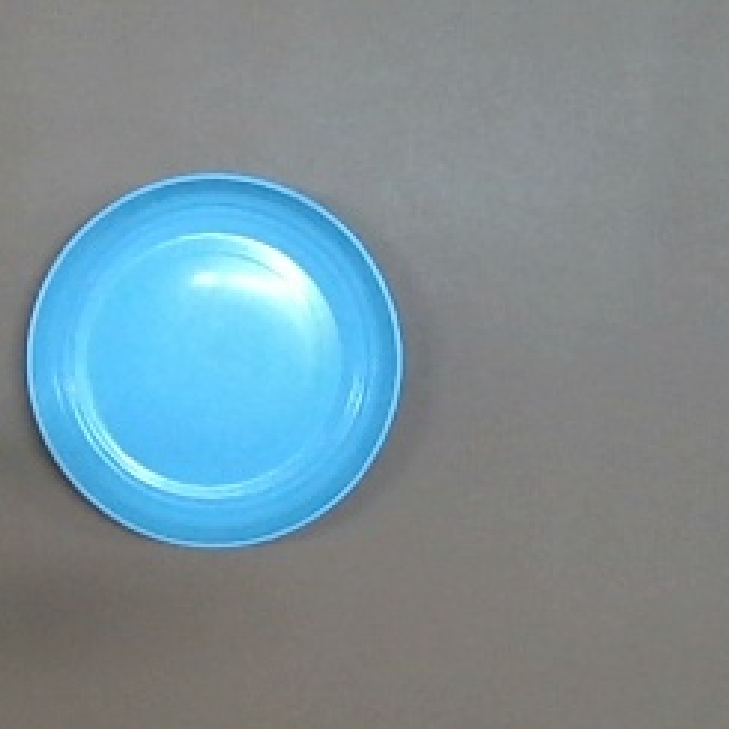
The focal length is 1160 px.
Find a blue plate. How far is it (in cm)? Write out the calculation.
Position in the image: (216, 354)
Endpoints: (28, 360), (401, 360)
Size in the image = 401 - 28 = 373 px
True size ≈ 19.8 cm
Depth = focal length · true size / size in the image = 1160 · 19.8 / 373 = 61.6 cm
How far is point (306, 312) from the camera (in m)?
0.625
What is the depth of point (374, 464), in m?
0.641
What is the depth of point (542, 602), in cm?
64.8
